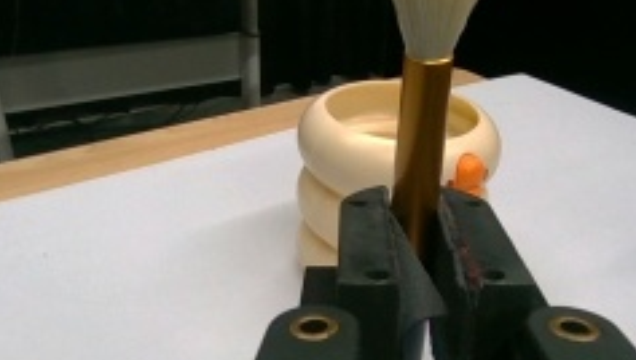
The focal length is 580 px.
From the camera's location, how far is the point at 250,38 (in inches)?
72.91

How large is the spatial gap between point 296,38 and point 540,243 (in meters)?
1.975

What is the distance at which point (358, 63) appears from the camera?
246.8cm

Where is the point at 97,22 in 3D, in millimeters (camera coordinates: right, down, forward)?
(-600, -429, 1656)

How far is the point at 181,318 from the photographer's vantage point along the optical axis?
30.1 cm

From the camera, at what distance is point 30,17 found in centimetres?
156.1

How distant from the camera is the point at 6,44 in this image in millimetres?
1555

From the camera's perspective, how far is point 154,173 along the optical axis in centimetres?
43.5

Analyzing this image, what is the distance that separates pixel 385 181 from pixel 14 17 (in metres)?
1.564

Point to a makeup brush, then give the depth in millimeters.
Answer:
(422, 114), 94 millimeters

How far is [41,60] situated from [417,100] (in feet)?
5.610

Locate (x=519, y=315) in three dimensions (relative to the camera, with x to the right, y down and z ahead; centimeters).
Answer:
(2.7, 1.8, 7.5)

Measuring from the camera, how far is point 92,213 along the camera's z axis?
384 mm

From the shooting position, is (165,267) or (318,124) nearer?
(318,124)

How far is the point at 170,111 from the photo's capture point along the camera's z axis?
224.6 centimetres

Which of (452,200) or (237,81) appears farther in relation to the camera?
(237,81)

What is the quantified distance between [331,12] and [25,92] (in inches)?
44.79

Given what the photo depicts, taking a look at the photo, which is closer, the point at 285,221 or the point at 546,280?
the point at 546,280
